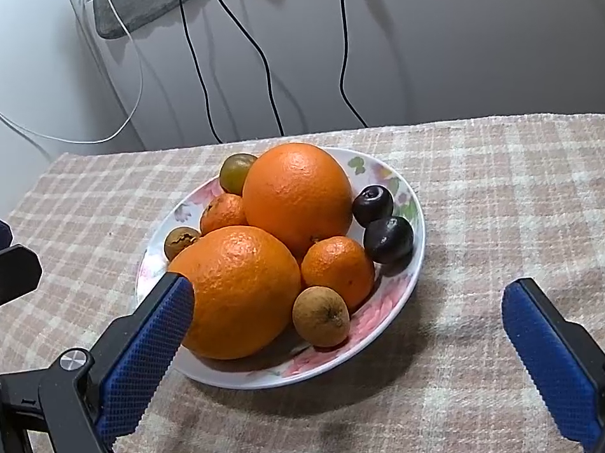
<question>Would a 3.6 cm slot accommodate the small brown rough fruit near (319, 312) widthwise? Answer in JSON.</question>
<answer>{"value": true}</answer>
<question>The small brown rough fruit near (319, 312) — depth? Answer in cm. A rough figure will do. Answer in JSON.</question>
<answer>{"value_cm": 16}</answer>
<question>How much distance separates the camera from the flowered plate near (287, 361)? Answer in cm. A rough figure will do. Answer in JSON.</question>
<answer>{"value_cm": 17}</answer>
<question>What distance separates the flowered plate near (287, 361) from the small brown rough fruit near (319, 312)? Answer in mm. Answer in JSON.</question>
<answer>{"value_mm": 33}</answer>
